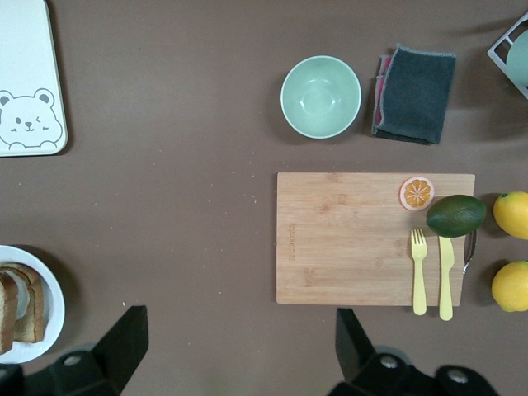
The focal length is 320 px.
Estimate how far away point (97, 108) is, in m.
0.546
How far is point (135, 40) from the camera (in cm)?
52.5
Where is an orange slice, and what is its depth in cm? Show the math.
Location: (417, 191)
Opposite edges: (399, 193), (433, 193)
Apparent size = 433 - 399 = 34 px
Physical size ≈ 5.5 cm
Distance from the camera = focal length · physical size / apparent size = 320 · 5.5 / 34 = 51.8 cm
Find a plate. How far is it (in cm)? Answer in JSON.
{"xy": [22, 352], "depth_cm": 60.7}
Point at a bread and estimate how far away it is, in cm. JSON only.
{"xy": [8, 285], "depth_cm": 53.4}
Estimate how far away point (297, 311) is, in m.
0.592
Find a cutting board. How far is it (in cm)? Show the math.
Location: (343, 223)
Opposite edges: (374, 304), (376, 173)
Apparent size = √((376 - 374)² + (304 - 173)²) = 131 px
Physical size ≈ 23.6 cm
Distance from the camera = focal length · physical size / apparent size = 320 · 23.6 / 131 = 57.6 cm
